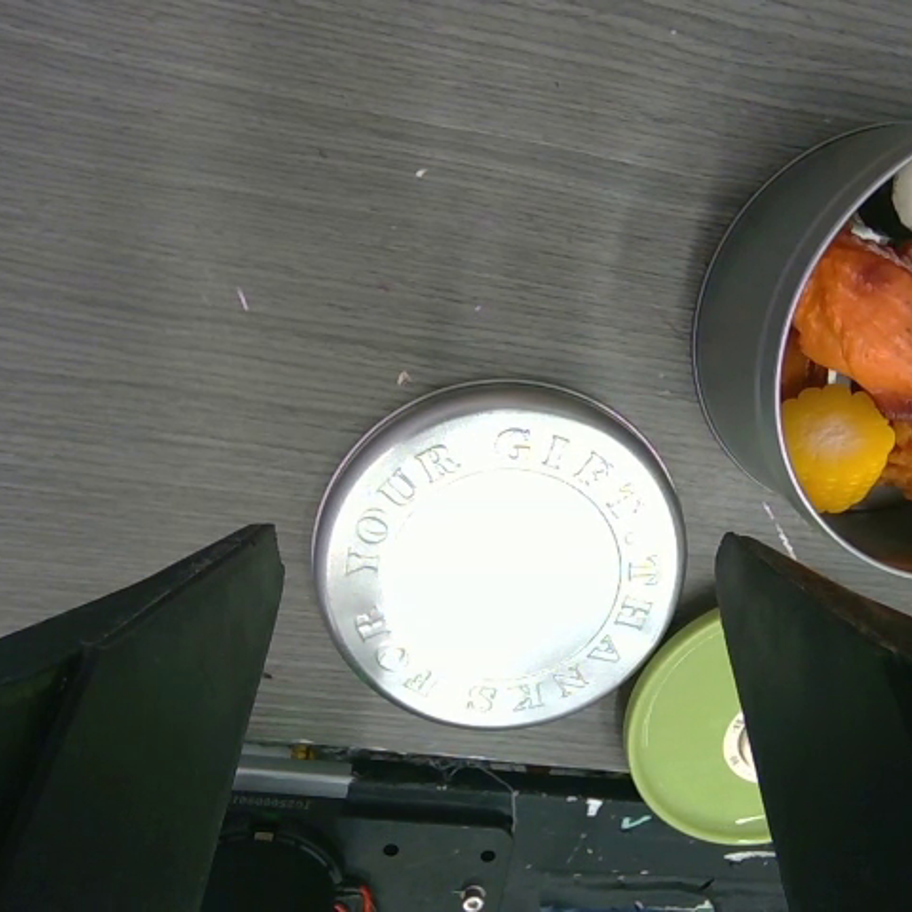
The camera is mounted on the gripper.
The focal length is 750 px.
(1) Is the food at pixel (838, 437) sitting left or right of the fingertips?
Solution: Right.
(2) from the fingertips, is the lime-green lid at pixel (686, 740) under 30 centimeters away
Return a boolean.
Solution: True
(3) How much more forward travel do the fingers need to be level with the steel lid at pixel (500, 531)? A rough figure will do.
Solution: 6 centimeters.
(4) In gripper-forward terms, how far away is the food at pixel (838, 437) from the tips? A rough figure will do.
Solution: 7 centimeters.
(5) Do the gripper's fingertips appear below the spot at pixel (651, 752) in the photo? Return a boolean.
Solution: False.
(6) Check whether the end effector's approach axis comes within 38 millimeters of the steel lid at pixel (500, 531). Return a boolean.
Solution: False
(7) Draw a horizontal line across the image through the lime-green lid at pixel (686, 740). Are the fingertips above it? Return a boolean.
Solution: True.
